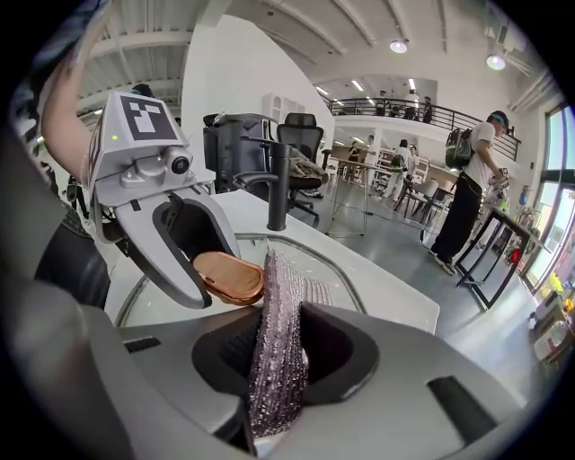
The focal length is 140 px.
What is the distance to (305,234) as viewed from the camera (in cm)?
28.5

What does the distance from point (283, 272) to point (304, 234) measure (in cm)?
18.6

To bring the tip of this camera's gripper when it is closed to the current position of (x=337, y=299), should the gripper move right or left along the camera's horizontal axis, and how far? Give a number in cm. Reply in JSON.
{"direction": "right", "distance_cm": 6.9}

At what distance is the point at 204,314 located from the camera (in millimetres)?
130

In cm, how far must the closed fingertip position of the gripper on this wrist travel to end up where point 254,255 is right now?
13.0

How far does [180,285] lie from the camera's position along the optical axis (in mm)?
70

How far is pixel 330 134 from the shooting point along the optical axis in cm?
338.6

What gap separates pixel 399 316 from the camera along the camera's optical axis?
13.1 cm

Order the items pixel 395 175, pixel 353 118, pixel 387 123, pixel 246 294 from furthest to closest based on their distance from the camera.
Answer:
pixel 353 118
pixel 387 123
pixel 395 175
pixel 246 294

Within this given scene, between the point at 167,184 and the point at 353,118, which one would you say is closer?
the point at 167,184

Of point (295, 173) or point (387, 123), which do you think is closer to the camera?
point (295, 173)

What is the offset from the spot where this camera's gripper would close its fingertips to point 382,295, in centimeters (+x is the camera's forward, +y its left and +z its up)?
(5.6, -14.0, -3.7)

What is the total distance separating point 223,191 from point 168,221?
63.34 inches

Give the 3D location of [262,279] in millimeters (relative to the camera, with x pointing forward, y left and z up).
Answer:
(109, 22, -40)

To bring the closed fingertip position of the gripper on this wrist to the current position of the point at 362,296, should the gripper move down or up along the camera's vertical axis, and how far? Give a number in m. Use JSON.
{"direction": "down", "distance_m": 0.035}

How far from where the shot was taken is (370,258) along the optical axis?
1.020 meters

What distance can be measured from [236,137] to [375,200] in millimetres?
2796

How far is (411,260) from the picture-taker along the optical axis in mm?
1007

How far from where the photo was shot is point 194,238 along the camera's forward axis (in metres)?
0.129

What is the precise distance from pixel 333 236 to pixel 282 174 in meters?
1.111

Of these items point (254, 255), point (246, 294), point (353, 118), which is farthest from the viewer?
point (353, 118)

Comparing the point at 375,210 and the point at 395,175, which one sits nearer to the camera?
the point at 375,210

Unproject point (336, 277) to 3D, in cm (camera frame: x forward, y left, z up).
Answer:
(18.8, -6.9, -6.6)

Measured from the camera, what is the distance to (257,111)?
2.022m

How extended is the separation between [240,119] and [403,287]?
1565 mm

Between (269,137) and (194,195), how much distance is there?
1.529 m

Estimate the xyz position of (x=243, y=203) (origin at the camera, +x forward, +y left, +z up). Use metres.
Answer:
(0.429, 0.154, 0.096)
